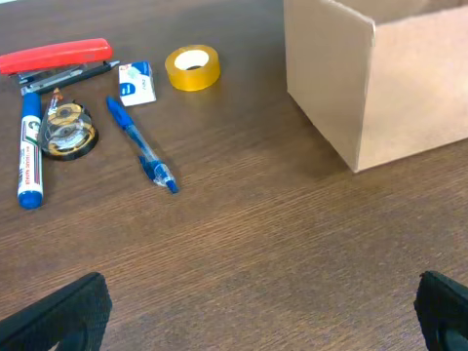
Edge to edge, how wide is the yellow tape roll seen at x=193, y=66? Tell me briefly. 5.2 cm
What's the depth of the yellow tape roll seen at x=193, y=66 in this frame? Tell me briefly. The yellow tape roll seen at x=193, y=66 sits about 32.0 cm away.
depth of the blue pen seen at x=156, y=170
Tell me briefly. The camera is 25.4 cm from the blue pen seen at x=156, y=170.
